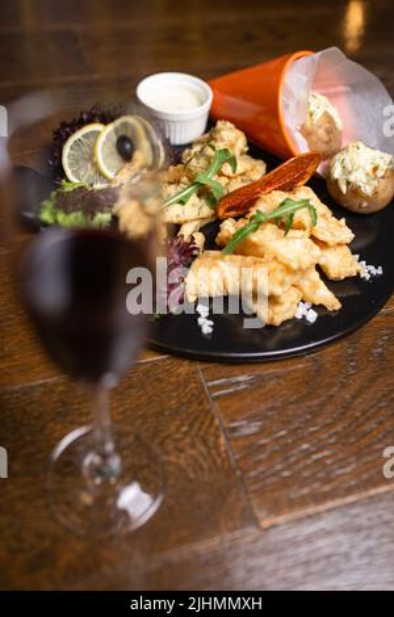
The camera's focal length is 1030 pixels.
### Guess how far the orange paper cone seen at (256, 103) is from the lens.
896mm.

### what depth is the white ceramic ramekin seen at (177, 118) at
888mm.

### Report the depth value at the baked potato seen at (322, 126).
904mm.

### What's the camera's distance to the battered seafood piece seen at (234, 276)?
747mm.

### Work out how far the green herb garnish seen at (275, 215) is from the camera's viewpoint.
768mm.

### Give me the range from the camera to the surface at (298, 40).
1151mm.

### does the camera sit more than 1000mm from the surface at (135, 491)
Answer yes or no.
No.

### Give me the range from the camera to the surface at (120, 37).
1118mm.

